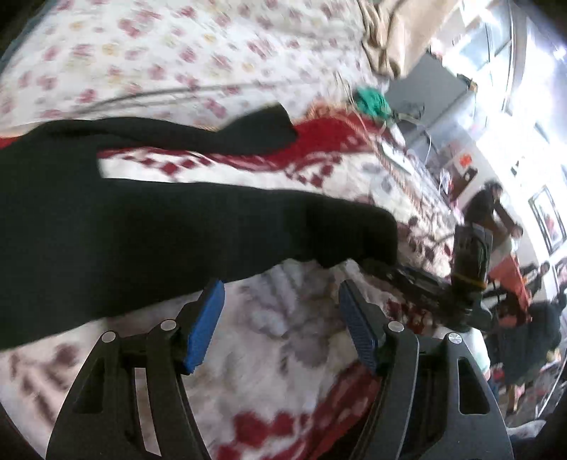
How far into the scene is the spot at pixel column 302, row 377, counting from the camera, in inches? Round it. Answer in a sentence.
The spot at pixel column 302, row 377 has a depth from the camera of 6 in.
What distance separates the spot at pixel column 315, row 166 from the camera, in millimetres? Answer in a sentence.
From where the picture was taken, the spot at pixel column 315, row 166 is about 406 mm away.
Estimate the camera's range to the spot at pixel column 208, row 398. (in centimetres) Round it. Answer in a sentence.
The spot at pixel column 208, row 398 is at a depth of 11 cm.
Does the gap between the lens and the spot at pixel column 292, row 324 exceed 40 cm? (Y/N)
N.
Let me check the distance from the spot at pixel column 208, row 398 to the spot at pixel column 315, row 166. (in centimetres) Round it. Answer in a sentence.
The real-world distance between the spot at pixel column 208, row 398 and the spot at pixel column 315, row 166 is approximately 40 cm.
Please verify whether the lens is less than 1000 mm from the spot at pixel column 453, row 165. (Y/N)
N.
